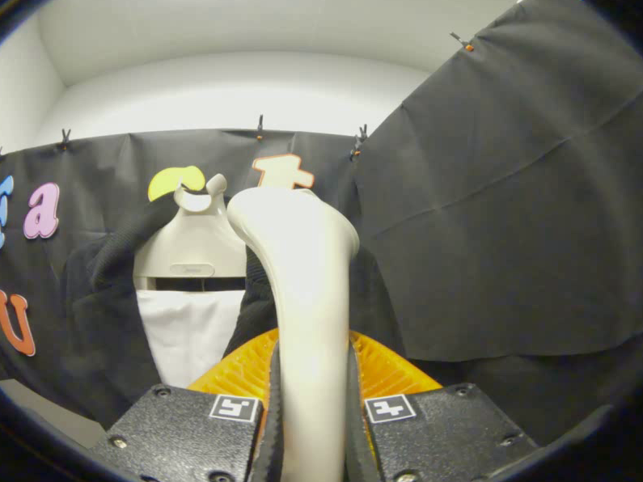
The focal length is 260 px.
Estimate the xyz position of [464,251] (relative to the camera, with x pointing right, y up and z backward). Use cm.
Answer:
(28.3, -2.7, -46.1)

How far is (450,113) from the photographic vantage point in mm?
474

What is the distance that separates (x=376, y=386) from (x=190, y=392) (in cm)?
6.6

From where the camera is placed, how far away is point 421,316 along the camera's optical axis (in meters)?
0.554

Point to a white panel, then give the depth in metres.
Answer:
(188,334), 0.210 metres

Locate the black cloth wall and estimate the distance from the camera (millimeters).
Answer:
(522, 213), 342 millimeters

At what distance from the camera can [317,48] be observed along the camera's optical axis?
59.13 inches

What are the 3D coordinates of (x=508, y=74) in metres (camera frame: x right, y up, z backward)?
(0.376, 0.366, -0.299)

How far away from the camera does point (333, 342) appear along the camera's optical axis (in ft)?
0.348

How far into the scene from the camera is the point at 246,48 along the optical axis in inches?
52.68

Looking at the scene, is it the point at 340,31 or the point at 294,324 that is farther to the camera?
the point at 340,31

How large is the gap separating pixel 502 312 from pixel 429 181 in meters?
0.370

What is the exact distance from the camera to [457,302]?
465mm

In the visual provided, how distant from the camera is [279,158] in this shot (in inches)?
31.62

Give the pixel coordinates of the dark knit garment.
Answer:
[106,309]

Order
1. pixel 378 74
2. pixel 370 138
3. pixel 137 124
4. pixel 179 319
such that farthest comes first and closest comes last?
pixel 378 74 > pixel 137 124 > pixel 370 138 > pixel 179 319

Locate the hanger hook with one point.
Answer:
(216, 187)

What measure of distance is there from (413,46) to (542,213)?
2.261m

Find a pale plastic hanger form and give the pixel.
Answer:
[192, 241]

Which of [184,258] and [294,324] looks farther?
[184,258]

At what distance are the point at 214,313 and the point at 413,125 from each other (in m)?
0.670

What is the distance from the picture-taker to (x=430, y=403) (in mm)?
59
